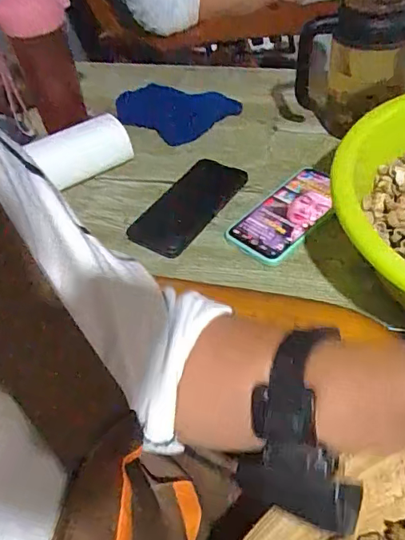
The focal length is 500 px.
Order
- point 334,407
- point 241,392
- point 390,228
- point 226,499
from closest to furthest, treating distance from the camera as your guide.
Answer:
1. point 334,407
2. point 241,392
3. point 226,499
4. point 390,228

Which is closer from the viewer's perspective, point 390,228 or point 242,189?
point 390,228

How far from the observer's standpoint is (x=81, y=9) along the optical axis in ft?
3.18

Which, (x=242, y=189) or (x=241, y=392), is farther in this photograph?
(x=242, y=189)

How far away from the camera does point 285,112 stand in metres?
0.75

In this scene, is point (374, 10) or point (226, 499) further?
point (374, 10)

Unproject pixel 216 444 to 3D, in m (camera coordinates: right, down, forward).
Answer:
(0.010, 0.116, 0.336)

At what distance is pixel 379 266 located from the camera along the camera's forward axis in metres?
0.41

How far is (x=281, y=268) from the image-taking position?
53.5 centimetres

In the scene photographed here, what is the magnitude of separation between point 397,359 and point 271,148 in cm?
46.4

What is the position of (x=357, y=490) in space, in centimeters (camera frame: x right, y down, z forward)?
(8.7, 12.4, 28.2)

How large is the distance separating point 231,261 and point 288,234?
7.2 cm

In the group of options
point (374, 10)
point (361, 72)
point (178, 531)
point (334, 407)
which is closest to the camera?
point (334, 407)

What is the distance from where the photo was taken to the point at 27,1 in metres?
0.61

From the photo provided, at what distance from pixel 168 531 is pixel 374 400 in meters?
0.20

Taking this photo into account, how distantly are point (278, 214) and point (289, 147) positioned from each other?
134 mm

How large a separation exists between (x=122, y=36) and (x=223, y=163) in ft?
1.46

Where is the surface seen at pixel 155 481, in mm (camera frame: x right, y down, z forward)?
(-38, 170, 406)

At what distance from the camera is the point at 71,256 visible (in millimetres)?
259

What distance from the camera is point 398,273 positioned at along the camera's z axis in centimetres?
39.7

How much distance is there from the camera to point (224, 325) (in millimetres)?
334

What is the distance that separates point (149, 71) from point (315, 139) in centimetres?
38.1

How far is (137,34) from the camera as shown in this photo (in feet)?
2.96
